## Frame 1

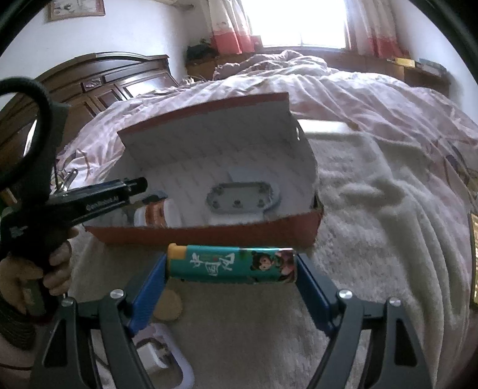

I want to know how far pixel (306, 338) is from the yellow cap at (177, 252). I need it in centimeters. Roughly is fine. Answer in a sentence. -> My estimate is 12 cm.
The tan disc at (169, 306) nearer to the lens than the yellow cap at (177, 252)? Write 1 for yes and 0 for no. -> 0
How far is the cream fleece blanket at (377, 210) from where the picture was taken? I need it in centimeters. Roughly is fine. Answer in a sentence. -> It's 17 cm away.
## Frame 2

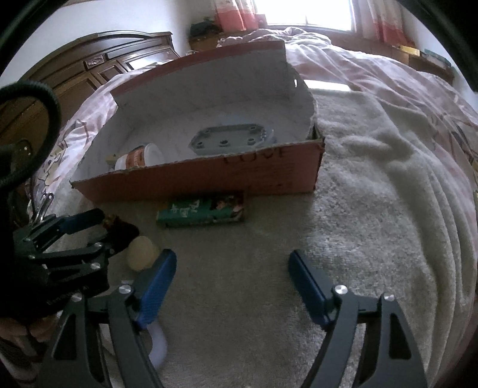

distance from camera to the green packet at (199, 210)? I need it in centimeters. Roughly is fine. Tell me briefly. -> 14 cm from the camera.
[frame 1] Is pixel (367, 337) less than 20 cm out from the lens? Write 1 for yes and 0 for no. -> 1
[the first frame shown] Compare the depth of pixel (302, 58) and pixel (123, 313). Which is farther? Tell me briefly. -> pixel (302, 58)
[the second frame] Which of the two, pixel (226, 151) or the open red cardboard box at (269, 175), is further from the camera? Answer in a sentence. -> Pixel (226, 151) is further.
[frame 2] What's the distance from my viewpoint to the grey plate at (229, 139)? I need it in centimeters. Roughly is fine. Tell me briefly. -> Roughly 15 cm.
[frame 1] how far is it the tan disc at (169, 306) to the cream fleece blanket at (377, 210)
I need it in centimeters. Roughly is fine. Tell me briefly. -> 24 cm
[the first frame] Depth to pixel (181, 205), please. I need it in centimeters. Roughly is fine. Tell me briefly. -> Roughly 23 cm from the viewpoint.
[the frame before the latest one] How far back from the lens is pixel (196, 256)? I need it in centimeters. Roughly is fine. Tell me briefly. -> Depth: 11 cm.
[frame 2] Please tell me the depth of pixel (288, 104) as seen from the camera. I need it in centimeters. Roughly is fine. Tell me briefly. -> 21 cm or so.
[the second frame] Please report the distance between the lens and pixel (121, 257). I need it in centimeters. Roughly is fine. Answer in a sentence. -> I'd say 15 cm.
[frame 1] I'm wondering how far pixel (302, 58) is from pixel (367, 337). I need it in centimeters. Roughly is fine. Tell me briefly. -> 133 cm or so.
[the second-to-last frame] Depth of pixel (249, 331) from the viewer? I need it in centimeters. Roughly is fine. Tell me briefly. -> Maybe 13 cm.
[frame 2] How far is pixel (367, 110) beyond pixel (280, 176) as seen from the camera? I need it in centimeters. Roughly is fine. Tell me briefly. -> Around 5 cm, I think.
